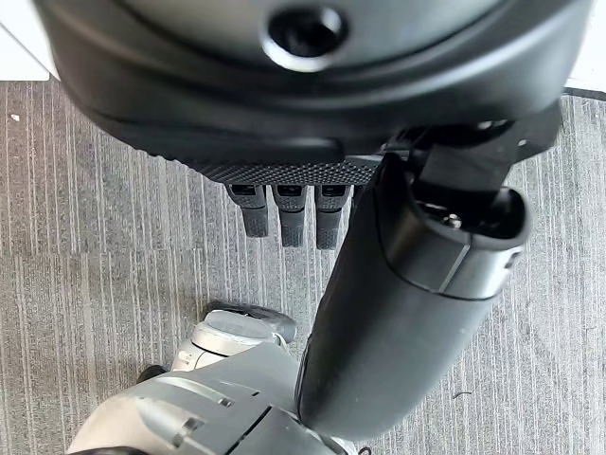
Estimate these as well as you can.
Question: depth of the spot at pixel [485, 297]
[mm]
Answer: 65 millimeters

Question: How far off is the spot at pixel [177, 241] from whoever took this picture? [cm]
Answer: 54.5 centimeters

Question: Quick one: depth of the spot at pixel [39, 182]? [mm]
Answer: 509 millimeters

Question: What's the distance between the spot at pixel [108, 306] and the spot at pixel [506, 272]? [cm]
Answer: 63.3 centimeters

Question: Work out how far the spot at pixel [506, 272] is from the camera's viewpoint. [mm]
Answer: 63 millimeters

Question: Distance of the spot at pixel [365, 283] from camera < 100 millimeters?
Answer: yes

